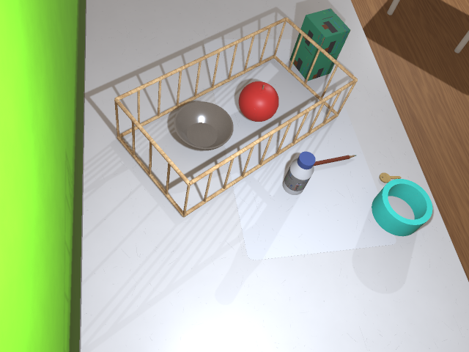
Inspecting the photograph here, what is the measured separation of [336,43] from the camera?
995mm

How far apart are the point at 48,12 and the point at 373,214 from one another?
652mm

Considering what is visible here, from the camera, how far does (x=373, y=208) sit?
897 millimetres

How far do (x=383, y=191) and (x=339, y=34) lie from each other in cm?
34.1

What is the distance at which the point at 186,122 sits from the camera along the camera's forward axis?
0.928 meters

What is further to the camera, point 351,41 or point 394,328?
point 351,41

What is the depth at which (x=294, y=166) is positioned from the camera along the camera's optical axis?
839mm

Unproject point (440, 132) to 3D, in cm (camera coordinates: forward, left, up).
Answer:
(199.1, -87.6, 18.5)

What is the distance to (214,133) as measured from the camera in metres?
0.933

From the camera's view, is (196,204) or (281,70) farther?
(281,70)

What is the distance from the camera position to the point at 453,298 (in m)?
0.832

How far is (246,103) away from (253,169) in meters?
0.131

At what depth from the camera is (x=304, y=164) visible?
817 millimetres

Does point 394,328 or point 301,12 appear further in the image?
point 301,12

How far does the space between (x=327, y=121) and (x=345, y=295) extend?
0.374 metres

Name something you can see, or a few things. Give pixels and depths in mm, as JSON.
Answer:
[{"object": "bottle", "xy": [299, 174], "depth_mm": 836}, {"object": "pen", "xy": [333, 160], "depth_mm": 943}]

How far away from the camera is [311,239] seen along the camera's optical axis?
0.847m

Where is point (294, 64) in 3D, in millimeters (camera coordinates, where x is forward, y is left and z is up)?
(1077, -139, 255)
